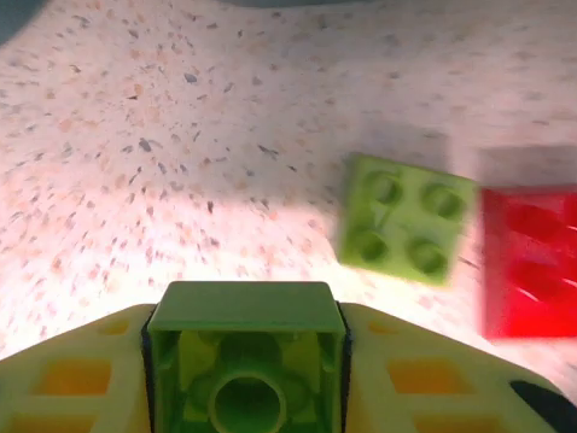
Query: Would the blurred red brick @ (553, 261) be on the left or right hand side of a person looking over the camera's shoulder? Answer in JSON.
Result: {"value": "right"}
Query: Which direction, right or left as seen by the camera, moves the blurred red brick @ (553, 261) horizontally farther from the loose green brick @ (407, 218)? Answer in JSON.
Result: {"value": "right"}
